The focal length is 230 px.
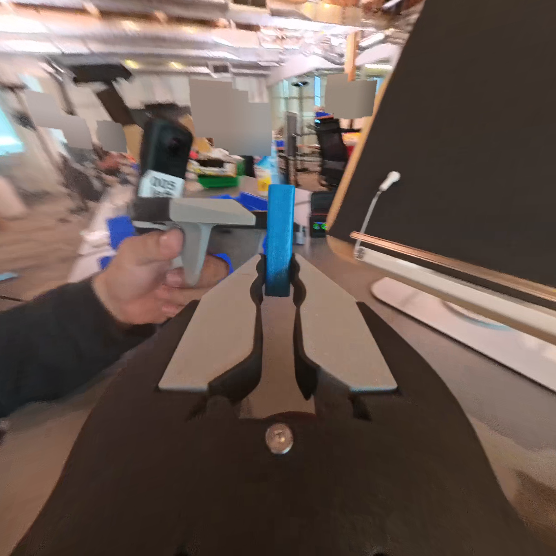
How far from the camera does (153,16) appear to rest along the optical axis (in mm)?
4259

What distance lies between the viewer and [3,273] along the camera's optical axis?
2.339 meters

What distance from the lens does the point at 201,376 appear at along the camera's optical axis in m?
0.066

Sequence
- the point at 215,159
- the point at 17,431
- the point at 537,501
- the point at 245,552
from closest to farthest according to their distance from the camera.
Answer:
1. the point at 245,552
2. the point at 537,501
3. the point at 17,431
4. the point at 215,159

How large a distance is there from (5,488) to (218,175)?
111.4cm

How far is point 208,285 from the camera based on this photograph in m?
0.211

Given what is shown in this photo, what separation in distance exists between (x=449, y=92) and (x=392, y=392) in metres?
0.296

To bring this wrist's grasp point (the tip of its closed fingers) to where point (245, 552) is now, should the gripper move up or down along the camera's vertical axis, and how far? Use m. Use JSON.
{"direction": "down", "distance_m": 0.057}

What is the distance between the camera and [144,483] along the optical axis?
4.3 centimetres

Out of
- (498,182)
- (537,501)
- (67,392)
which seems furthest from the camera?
(67,392)

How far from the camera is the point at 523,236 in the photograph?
0.176m

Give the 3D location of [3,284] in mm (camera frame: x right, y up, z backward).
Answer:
(-2565, -64, -2180)

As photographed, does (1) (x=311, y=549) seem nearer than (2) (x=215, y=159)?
Yes

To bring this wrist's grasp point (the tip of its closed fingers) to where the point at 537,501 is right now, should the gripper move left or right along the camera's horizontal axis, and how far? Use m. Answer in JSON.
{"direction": "right", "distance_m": 0.163}

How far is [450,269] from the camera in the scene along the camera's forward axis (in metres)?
0.202

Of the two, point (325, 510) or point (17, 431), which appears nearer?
point (325, 510)

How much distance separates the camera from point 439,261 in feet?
0.688

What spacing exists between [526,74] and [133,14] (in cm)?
671.3

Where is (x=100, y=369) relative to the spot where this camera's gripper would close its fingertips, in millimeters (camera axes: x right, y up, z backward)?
(-202, -118, -113)

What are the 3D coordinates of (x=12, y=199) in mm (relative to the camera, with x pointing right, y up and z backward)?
(-4769, 1411, -4187)

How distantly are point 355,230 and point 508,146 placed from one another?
139 mm

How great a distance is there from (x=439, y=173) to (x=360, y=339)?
225 millimetres

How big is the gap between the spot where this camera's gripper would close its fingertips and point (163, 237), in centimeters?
8.6

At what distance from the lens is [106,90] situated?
1409 millimetres

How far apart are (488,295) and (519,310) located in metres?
0.018

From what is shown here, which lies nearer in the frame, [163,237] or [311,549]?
[311,549]

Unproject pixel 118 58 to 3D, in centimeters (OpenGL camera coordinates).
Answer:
(-332.2, 456.6, -484.3)
